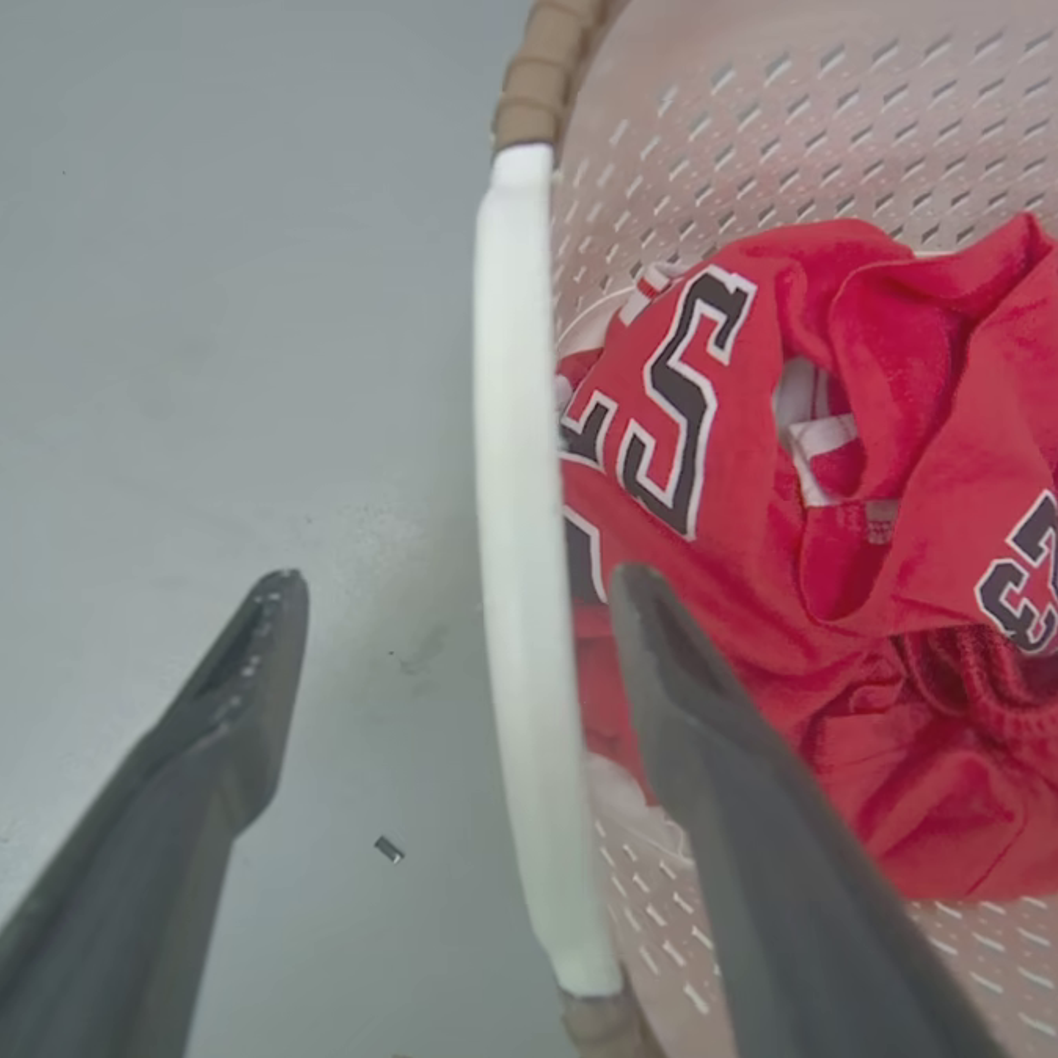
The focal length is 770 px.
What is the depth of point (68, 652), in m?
0.280
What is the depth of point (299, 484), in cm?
28.6
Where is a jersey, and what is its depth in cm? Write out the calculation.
Position in the image: (975, 468)
Edges: (970, 249), (990, 897)
Apparent span = √((990 - 970)² + (897 - 249)²) = 648 px
Physical span ≈ 17.9 cm
Depth = focal length · physical span / apparent span = 770 · 17.9 / 648 = 21.3 cm
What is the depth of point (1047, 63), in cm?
18.2
